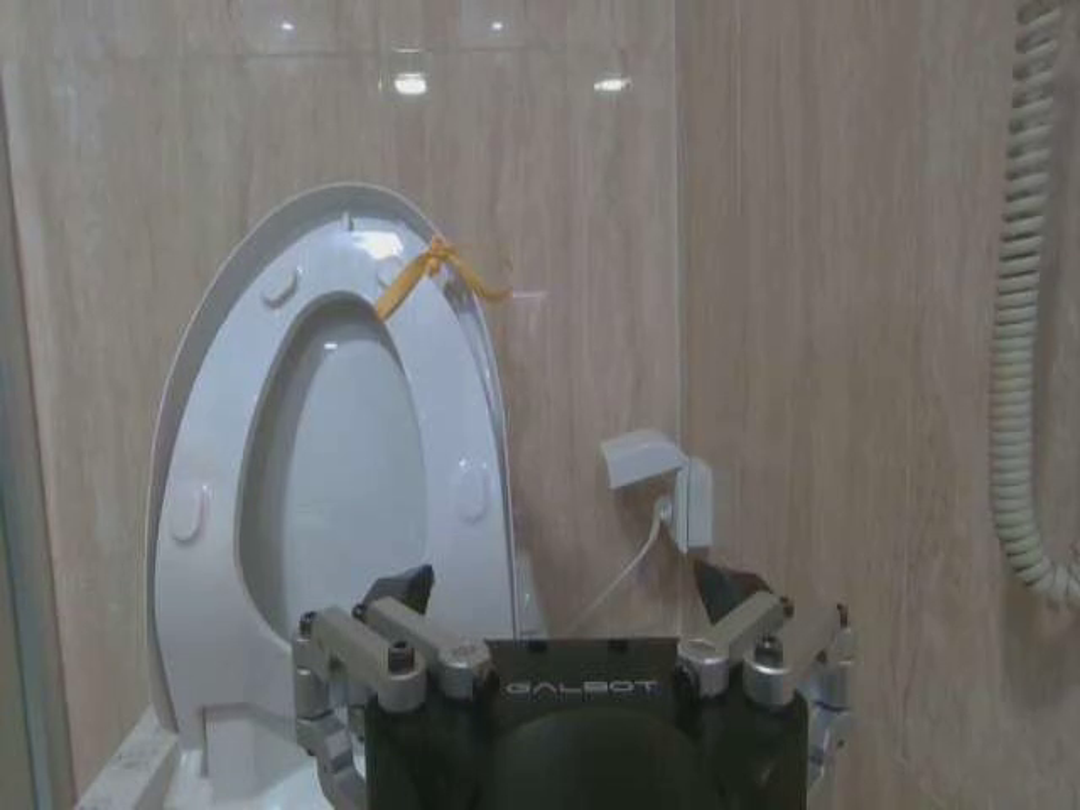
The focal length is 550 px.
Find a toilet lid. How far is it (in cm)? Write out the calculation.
Position in the image: (331, 448)
Edge pixels: (153, 473), (503, 447)
Size in pixels = sqrt((503 - 153)^2 + (473 - 447)^2) = 351 px
Real size: about 36.5 cm
Depth = focal length * real size / size in pixels = 550 * 36.5 / 351 = 57.2 cm
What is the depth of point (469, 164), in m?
0.896
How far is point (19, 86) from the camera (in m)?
0.855
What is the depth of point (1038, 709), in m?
0.319
